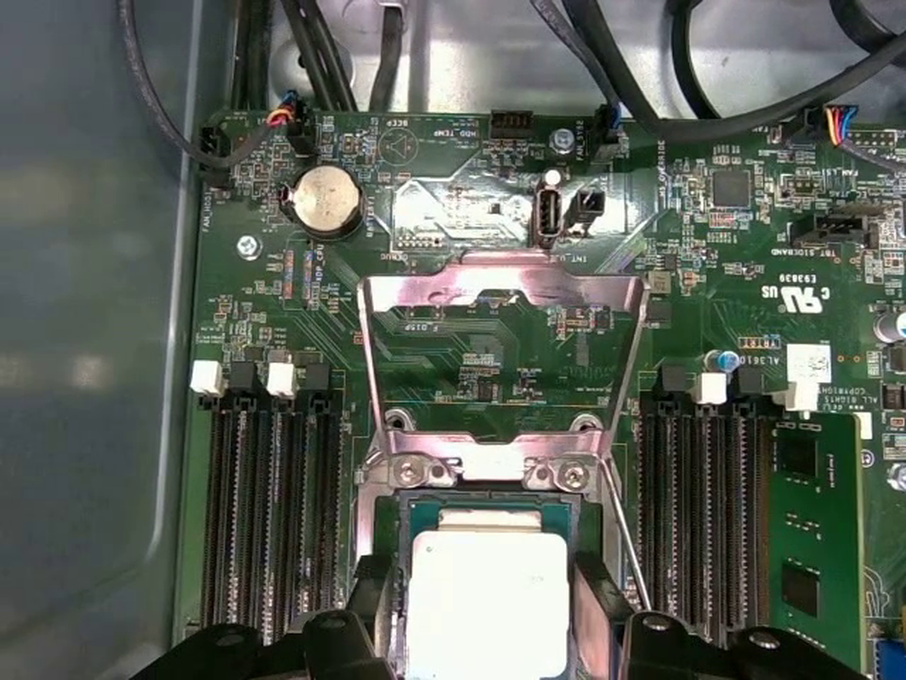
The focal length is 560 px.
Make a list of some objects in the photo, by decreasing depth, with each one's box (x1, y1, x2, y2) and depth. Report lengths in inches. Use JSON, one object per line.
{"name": "black cable", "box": [231, 0, 253, 110], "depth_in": 7.6}
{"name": "black cable", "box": [368, 7, 403, 112], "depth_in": 7.5}
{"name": "black cable", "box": [280, 0, 336, 110], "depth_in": 7.3}
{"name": "black cable", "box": [299, 0, 357, 112], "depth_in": 7.3}
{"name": "black cable", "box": [668, 0, 721, 119], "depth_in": 7.1}
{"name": "cylindrical capacitor", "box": [282, 164, 364, 241], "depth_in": 6.5}
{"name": "black cable", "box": [565, 0, 906, 143], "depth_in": 6.4}
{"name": "black RAM slot", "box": [306, 392, 341, 611], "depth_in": 6.4}
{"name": "cylindrical capacitor", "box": [875, 312, 906, 344], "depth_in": 6.4}
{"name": "black RAM slot", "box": [270, 412, 306, 640], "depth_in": 6.3}
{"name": "black RAM slot", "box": [201, 408, 232, 628], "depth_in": 6.3}
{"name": "black RAM slot", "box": [685, 414, 713, 638], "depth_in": 6.2}
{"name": "black RAM slot", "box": [723, 407, 752, 629], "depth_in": 6.2}
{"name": "cylindrical capacitor", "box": [705, 350, 742, 374], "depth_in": 6.2}
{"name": "green motherboard", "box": [174, 113, 906, 670], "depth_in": 6.2}
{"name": "black cable", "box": [529, 0, 619, 106], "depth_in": 4.9}

